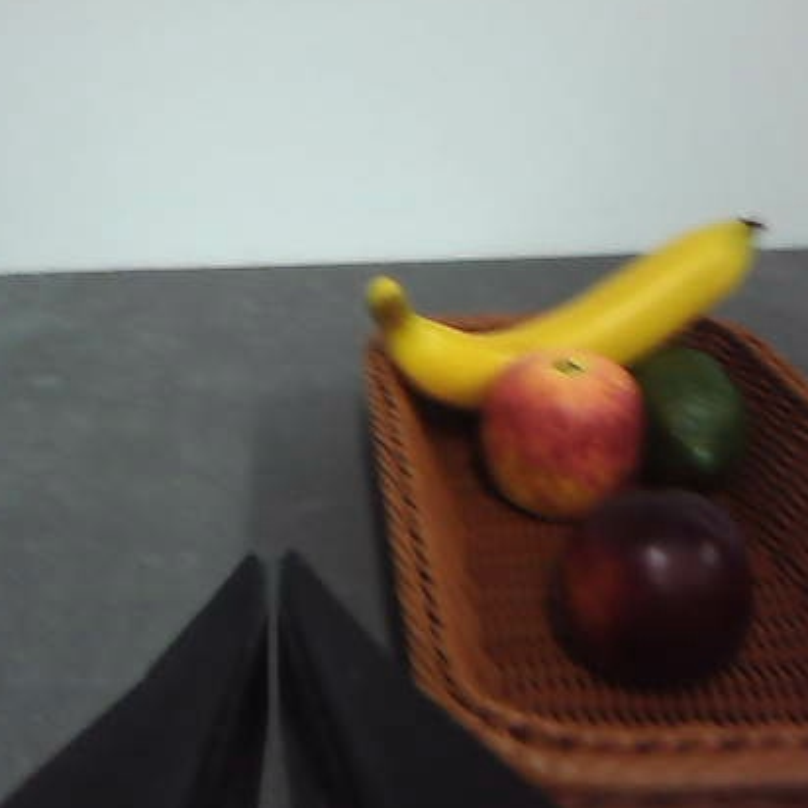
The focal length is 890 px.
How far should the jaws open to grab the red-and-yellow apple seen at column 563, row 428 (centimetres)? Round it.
Maybe 7 centimetres.
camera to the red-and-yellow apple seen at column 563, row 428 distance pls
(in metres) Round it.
It's roughly 0.37 metres from the lens.
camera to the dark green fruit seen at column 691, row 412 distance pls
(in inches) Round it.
The camera is 15 inches from the dark green fruit seen at column 691, row 412.
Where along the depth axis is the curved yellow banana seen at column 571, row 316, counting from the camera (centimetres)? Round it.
It's about 44 centimetres away.
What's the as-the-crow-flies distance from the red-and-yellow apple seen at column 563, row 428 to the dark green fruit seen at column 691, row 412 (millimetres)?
Just about 67 millimetres.
